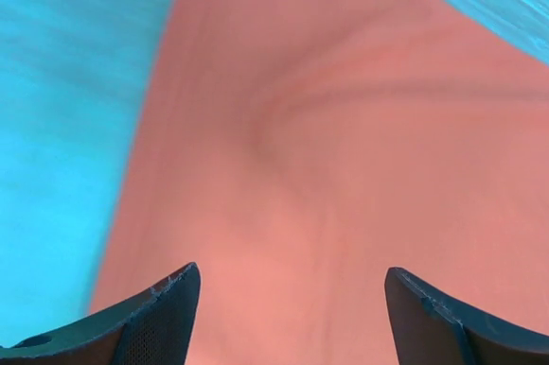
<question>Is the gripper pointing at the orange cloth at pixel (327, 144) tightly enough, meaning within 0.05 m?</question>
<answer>yes</answer>
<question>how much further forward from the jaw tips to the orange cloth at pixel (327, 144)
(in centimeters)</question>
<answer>10.1 cm</answer>
